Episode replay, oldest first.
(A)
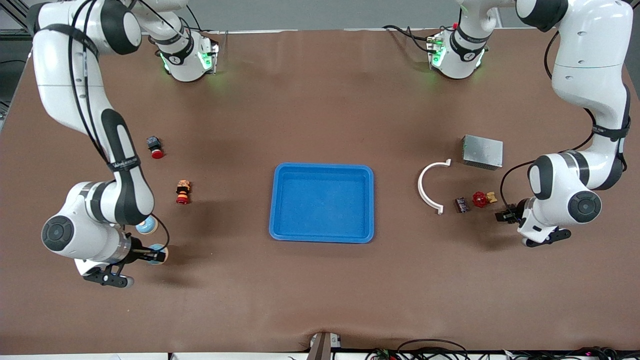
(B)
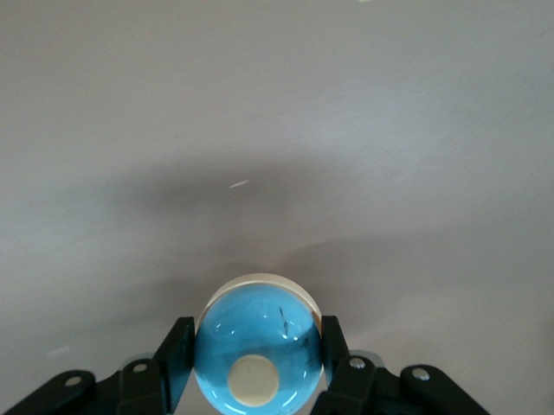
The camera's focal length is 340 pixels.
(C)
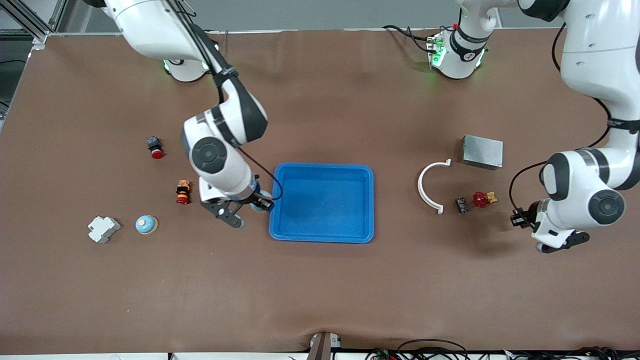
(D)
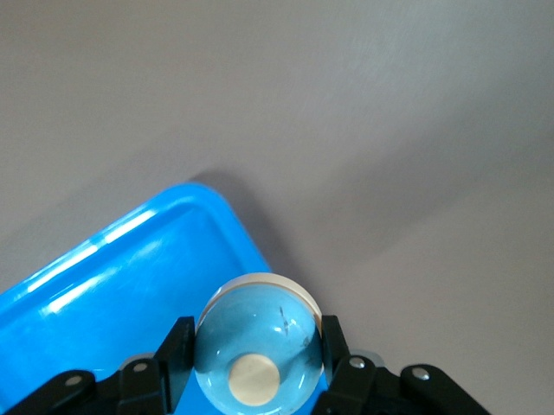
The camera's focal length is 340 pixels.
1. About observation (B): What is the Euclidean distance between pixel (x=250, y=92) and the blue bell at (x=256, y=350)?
Around 140mm.
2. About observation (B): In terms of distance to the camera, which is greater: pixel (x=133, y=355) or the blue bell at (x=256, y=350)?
Pixel (x=133, y=355).
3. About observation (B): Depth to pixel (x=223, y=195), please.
Around 204mm.
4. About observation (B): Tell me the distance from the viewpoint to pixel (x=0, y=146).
Around 208mm.
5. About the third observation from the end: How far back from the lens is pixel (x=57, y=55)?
Around 199mm.
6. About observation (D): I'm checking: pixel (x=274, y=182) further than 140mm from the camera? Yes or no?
Yes.
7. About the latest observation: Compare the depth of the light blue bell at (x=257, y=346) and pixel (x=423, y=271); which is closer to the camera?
The light blue bell at (x=257, y=346).
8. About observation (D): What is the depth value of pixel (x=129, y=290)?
Around 299mm.
